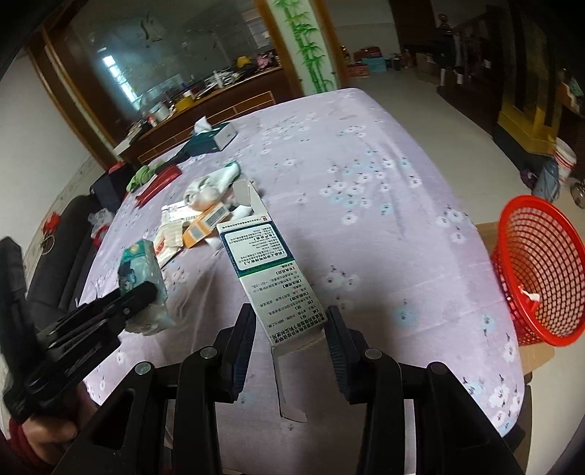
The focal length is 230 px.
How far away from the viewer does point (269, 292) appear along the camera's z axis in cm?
11.2

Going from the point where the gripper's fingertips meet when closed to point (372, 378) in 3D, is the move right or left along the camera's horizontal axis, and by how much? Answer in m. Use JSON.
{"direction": "right", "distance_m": 0.029}

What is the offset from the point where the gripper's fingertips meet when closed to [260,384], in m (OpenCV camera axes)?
(-0.029, 0.101, 0.072)

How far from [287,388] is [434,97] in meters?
3.21

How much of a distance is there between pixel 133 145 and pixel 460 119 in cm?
287.3

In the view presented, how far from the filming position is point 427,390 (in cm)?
5.5

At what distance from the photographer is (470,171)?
3.704 ft

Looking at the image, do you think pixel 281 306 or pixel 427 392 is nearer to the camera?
pixel 427 392

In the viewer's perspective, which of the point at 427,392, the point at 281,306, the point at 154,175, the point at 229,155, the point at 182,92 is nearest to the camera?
the point at 427,392

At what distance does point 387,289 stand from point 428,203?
136mm

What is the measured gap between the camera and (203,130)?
21.83 inches

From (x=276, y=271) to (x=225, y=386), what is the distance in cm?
6.6

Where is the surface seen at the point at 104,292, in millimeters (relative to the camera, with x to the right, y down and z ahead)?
(-447, 97, 402)

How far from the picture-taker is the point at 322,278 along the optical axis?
0.821ft

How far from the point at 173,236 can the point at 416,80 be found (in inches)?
154.38

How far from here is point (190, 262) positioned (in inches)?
13.48

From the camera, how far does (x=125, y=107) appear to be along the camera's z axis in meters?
1.04

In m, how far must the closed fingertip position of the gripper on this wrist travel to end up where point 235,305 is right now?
0.16

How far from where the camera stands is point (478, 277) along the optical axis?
0.18 m

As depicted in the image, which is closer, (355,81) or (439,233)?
(439,233)

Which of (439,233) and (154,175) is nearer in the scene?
(439,233)

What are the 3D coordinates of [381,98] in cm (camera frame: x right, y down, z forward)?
(112.2, -185.3, 208.1)

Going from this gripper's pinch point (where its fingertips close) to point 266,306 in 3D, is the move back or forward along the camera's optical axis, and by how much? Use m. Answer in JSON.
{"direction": "back", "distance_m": 0.022}

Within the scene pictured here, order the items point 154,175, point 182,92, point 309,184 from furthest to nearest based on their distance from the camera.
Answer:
point 182,92 > point 154,175 > point 309,184

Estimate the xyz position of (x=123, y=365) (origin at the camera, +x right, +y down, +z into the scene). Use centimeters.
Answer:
(-27.9, 19.2, 26.7)

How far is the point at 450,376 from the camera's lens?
55mm

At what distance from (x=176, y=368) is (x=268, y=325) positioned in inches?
1.87
